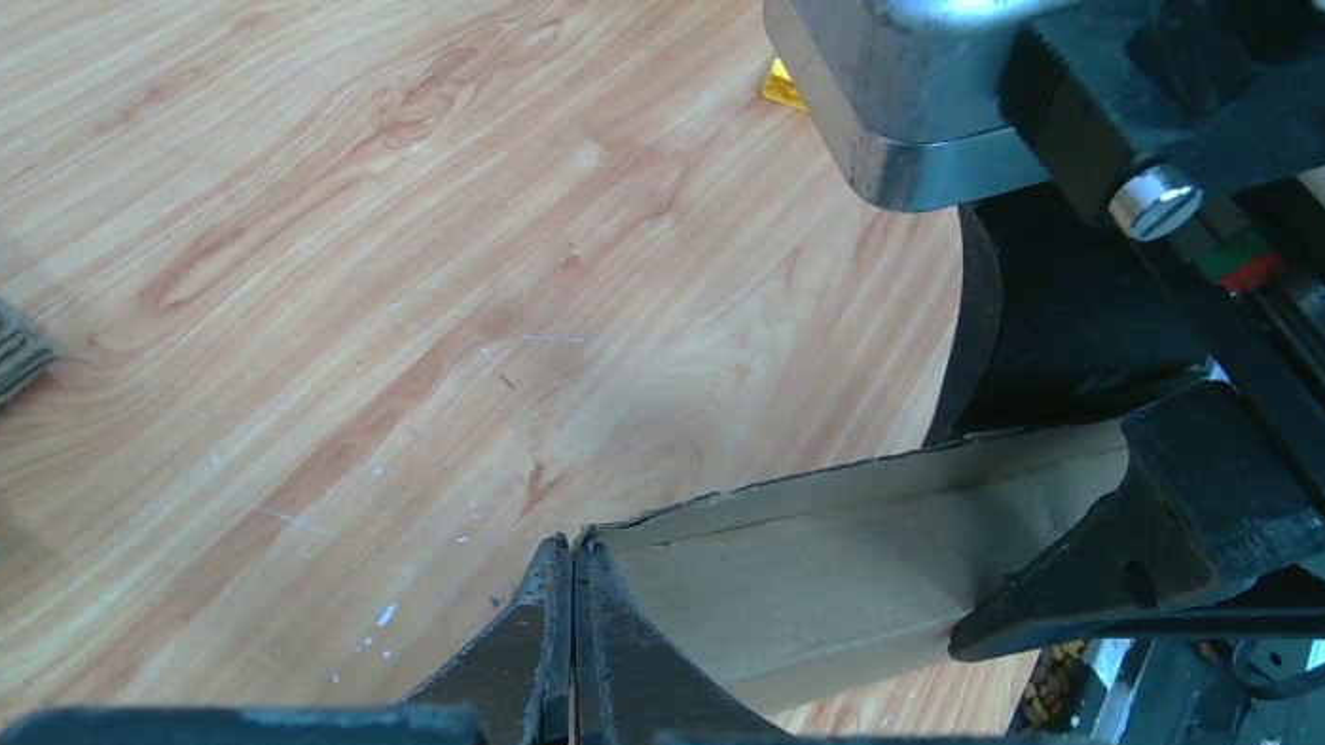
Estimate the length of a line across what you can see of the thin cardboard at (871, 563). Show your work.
Real span ≈ 4.9 cm
Endpoints: (847, 466), (898, 672)
Span in pixels = √((898 - 847)² + (672 - 466)²) = 212 px
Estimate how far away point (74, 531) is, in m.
0.270
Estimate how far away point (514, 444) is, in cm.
32.2
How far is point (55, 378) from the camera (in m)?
0.289
